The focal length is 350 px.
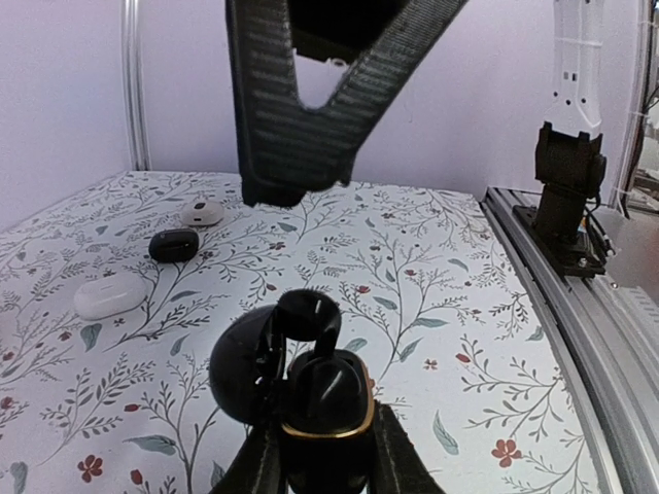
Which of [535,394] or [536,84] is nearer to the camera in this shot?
[535,394]

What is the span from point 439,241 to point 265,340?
0.342m

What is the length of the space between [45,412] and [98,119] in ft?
2.015

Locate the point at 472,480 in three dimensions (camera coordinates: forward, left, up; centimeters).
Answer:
(14.1, -7.5, -12.2)

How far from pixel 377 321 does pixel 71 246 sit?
0.371 metres

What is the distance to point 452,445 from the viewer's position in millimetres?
162

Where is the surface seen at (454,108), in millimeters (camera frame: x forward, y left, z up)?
(558, -225, 234)

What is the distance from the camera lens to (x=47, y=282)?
28.5 centimetres

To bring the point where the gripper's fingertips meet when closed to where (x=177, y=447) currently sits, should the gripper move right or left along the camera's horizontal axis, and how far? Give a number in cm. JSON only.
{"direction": "left", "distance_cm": 8.1}

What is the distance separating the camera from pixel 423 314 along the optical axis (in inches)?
10.66

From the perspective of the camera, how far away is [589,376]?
20.7 centimetres

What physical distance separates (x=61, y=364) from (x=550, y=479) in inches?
12.67

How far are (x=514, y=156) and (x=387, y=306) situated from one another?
46.9cm

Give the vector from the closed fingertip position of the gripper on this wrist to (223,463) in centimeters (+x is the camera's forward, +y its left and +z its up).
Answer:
(5.7, 5.3, -6.2)

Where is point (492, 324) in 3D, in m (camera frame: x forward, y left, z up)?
(0.257, -0.134, -0.067)

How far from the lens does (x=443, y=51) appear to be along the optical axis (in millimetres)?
518

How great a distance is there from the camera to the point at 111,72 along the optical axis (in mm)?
575

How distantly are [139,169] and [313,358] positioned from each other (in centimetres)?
77.7

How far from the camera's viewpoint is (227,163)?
67.8 centimetres

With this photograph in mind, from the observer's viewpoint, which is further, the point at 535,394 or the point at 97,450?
the point at 535,394

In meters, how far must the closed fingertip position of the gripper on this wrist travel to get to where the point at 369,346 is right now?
0.149

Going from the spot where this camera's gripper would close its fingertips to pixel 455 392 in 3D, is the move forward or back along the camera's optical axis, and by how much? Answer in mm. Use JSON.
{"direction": "forward", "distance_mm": 104}

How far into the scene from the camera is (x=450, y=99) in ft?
1.811

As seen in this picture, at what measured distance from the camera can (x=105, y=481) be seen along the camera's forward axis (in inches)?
5.04

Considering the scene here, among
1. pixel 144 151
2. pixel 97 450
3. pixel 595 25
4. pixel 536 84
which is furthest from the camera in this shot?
pixel 144 151

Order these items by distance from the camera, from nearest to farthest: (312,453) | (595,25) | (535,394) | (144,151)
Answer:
(312,453) → (535,394) → (595,25) → (144,151)

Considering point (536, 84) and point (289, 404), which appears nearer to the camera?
point (289, 404)
